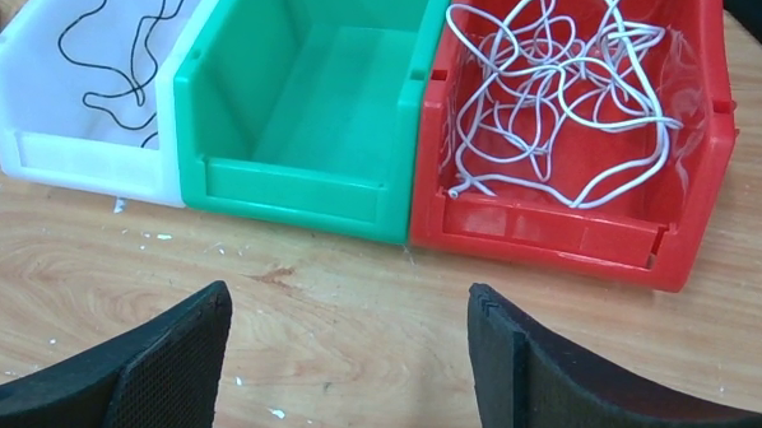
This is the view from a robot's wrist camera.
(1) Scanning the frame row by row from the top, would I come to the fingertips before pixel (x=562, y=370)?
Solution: yes
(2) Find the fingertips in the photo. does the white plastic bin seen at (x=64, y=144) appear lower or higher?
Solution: higher
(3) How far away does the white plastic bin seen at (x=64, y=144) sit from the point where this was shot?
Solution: roughly 299mm
